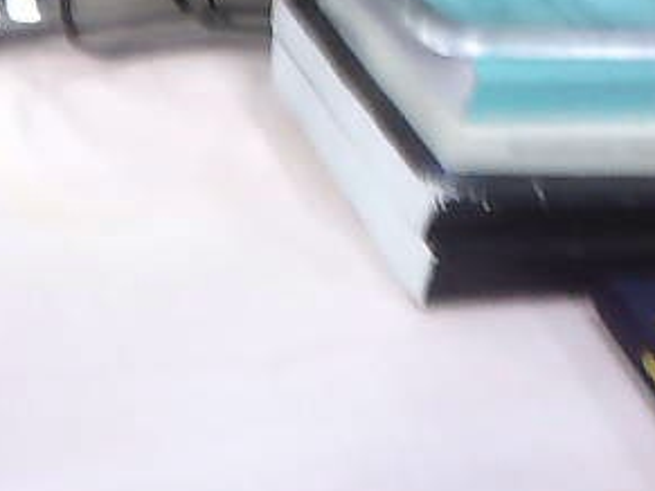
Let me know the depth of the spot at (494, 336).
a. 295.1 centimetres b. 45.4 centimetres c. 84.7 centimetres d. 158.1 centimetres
b
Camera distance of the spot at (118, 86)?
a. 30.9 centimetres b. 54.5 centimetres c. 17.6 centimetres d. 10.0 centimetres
b
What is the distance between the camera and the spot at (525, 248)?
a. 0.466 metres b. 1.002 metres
a
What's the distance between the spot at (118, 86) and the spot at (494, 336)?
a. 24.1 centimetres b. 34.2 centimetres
a
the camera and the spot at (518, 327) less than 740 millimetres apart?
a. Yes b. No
a
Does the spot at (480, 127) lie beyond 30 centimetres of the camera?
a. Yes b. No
a
